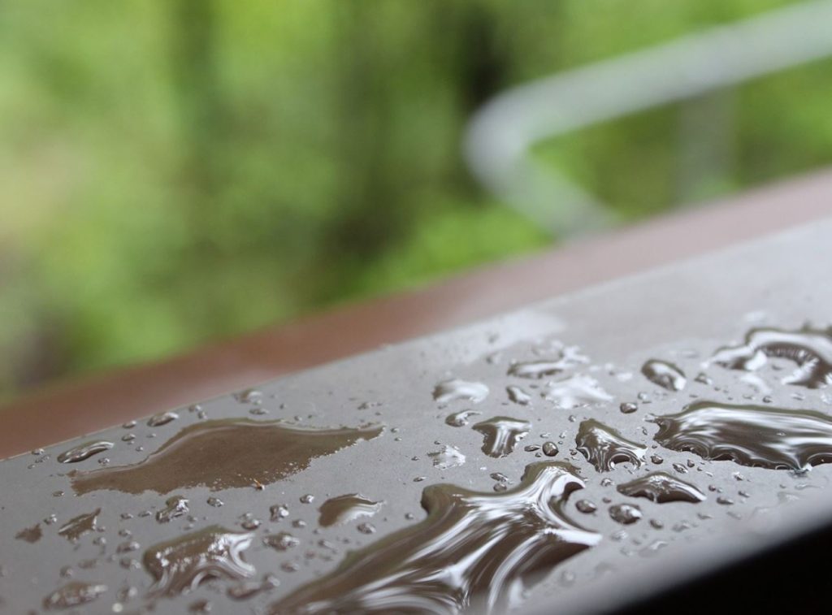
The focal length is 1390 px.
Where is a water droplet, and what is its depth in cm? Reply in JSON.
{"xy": [227, 456], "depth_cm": 18.1}
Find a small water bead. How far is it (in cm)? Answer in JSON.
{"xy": [459, 391], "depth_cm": 19.1}
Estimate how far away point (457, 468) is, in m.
0.175
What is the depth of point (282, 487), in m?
0.174
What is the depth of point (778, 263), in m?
0.219
